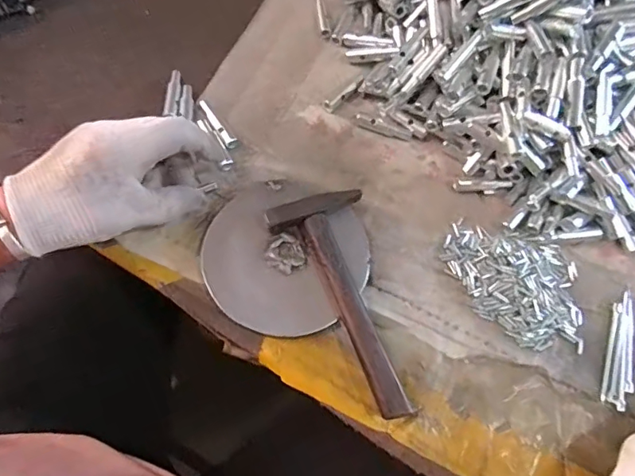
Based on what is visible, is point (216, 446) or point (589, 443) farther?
point (216, 446)

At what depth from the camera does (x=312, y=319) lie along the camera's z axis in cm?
35.8

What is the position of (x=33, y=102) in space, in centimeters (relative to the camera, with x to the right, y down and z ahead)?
(-24.9, -11.9, 42.5)

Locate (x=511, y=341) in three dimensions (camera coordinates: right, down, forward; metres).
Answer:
(0.148, 0.079, 0.369)

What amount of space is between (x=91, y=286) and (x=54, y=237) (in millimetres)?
177

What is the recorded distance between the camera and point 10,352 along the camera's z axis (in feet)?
1.556

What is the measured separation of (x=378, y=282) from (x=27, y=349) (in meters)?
0.357

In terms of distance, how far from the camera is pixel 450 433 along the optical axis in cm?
34.2

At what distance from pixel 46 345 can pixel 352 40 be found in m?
0.428

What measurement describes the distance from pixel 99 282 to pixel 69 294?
0.029 meters

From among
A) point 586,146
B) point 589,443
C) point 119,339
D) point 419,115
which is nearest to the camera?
point 589,443

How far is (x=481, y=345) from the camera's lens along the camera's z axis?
0.366 metres

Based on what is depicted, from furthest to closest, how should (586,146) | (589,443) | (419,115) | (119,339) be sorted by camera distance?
(119,339) → (419,115) → (586,146) → (589,443)

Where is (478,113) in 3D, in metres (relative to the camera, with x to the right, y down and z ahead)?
(0.132, -0.102, 0.396)

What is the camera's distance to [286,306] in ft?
1.186

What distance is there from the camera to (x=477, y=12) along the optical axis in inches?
16.23

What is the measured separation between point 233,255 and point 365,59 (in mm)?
229

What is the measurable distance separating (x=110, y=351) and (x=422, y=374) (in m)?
0.341

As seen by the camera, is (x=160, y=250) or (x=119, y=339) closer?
(x=160, y=250)

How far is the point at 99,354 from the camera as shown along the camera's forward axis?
1.685 ft

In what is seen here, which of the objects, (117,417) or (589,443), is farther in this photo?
(117,417)

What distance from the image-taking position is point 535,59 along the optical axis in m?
0.390

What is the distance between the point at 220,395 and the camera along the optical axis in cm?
55.6
